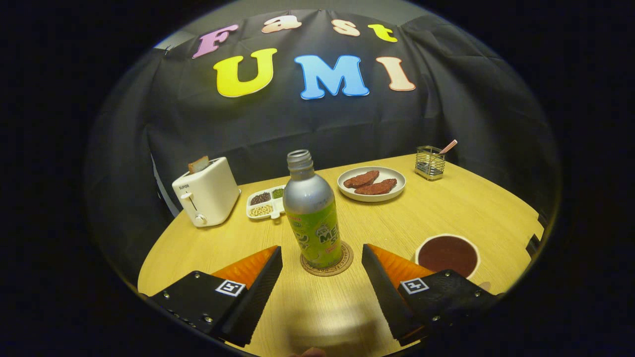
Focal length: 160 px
The silver bottle at pixel (312, 210) is at a depth of 16 centimetres.
Between the round cork coaster at pixel (327, 266) and the spot at pixel (257, 127), the one closer to the camera is the round cork coaster at pixel (327, 266).
The spot at pixel (361, 225) lies at a distance from the silver bottle at pixel (312, 210) of about 19 centimetres.
